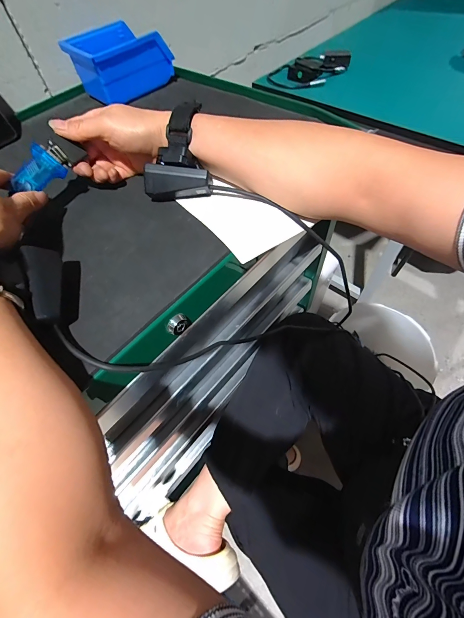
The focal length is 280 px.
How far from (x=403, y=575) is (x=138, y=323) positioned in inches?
10.47

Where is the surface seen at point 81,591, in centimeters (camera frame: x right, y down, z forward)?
(-7.0, 13.2, 13.2)

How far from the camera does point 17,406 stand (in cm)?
15.9

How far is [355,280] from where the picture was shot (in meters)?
1.105

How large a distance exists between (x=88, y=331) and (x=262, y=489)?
1.325ft

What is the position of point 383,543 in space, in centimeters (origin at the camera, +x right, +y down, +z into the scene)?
(11.9, 18.4, 22.3)

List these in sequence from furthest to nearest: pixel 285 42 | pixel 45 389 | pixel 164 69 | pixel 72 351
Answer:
pixel 285 42 → pixel 164 69 → pixel 72 351 → pixel 45 389

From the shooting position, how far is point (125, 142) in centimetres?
29.8

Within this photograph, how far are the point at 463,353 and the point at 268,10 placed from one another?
129.8 centimetres

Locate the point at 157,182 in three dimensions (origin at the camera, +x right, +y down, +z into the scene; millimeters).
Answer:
(-80, -135, 302)

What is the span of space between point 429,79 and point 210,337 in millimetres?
956

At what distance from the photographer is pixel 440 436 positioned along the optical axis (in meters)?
0.256

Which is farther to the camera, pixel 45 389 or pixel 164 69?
pixel 164 69

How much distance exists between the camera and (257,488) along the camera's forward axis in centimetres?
47.0

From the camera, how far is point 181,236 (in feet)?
0.953

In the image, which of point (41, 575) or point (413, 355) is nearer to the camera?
point (41, 575)

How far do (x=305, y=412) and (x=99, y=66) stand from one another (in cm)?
61.4

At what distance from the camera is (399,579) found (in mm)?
198

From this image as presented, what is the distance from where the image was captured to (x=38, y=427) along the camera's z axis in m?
0.159

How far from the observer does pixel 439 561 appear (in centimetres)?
18.3

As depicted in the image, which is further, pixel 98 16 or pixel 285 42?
pixel 285 42

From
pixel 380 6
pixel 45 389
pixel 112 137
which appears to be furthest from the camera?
pixel 380 6

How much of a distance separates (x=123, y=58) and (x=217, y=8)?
41.0 centimetres
